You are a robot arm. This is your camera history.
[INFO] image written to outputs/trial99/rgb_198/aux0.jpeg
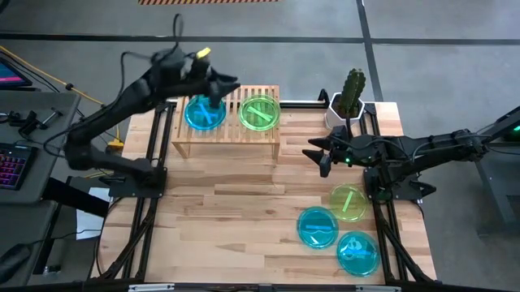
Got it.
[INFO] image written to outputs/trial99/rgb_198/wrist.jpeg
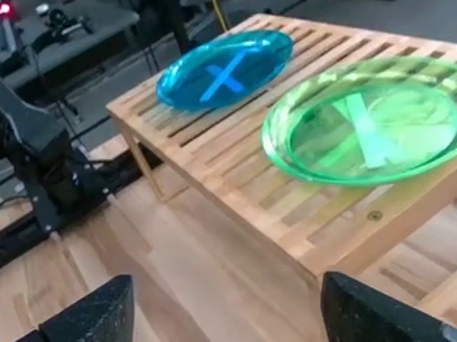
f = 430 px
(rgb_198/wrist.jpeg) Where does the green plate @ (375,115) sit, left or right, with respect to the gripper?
right
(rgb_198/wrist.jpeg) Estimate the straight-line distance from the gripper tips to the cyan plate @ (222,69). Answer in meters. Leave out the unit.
0.431
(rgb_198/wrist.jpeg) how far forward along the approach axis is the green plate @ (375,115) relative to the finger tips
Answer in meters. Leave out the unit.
0.244
